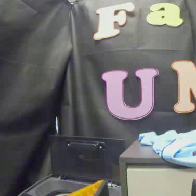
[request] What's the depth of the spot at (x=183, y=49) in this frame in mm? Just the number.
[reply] 821
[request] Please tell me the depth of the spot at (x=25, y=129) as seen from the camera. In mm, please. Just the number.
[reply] 731
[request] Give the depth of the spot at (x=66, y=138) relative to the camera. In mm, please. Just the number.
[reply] 741
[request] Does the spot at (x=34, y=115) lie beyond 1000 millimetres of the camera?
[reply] No.
